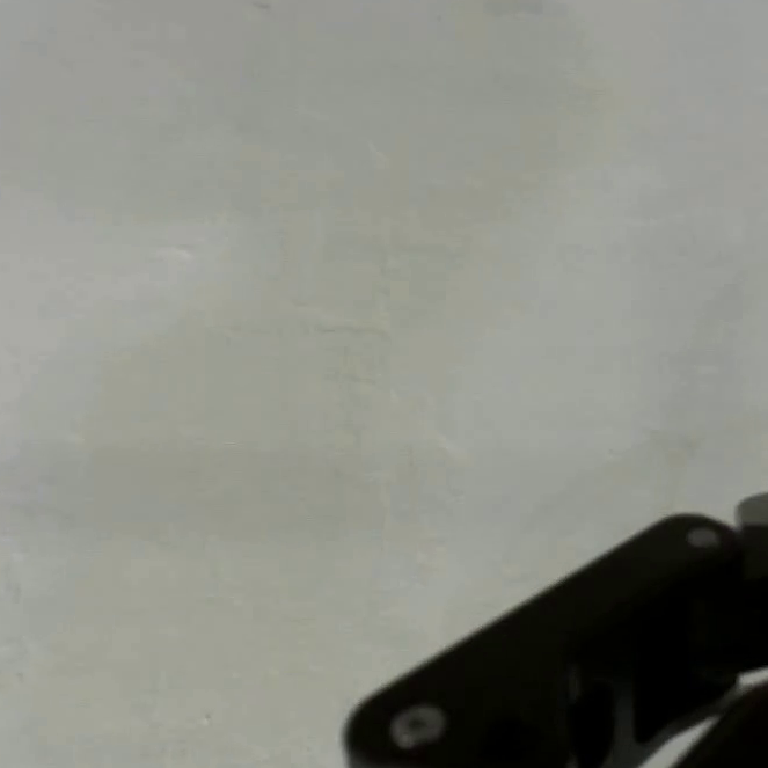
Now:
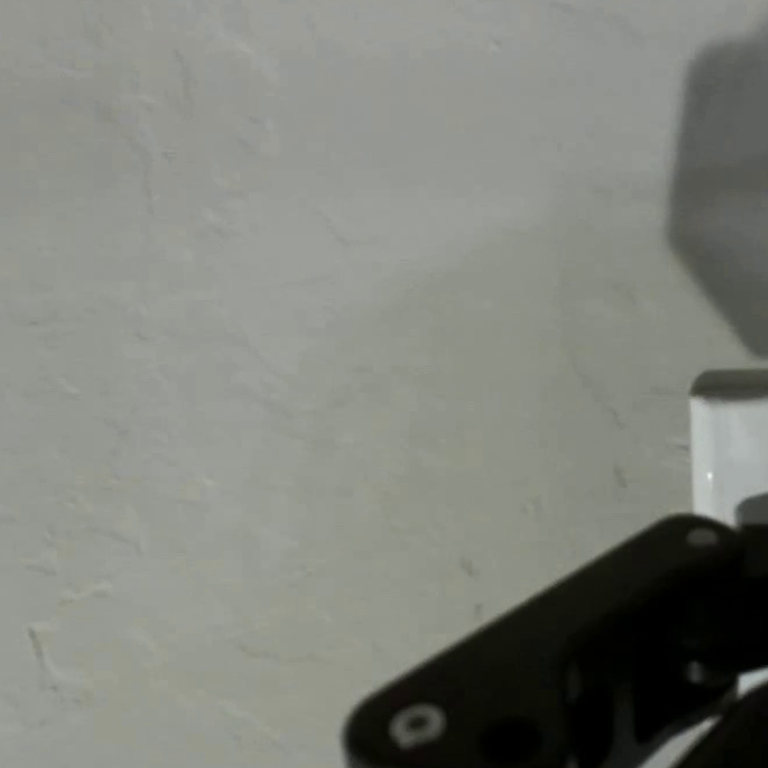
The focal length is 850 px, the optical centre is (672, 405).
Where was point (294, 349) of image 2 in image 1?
hidden
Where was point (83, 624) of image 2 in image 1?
out of view
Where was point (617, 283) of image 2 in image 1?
hidden
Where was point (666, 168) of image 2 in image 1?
hidden
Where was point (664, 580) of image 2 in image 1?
on the gripper
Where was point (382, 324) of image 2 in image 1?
hidden
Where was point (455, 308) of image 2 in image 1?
hidden
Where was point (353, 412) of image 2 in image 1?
hidden
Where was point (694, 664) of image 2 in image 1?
on the gripper
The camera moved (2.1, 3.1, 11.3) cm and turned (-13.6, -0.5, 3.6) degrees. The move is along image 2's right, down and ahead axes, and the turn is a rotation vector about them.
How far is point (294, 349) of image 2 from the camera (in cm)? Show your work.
Same point in image 1: hidden, so can't triangulate
Depth by eye ≈ 19.7 cm
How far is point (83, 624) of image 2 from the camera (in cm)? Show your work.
Same point in image 1: out of view, so can't triangulate
Depth by eye ≈ 18.9 cm
